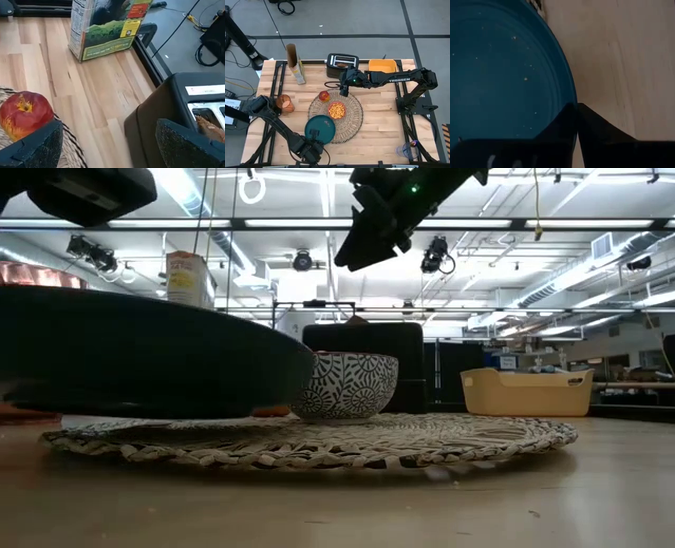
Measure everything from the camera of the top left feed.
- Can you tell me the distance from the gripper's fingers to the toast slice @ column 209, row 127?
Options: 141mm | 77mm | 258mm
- 141mm
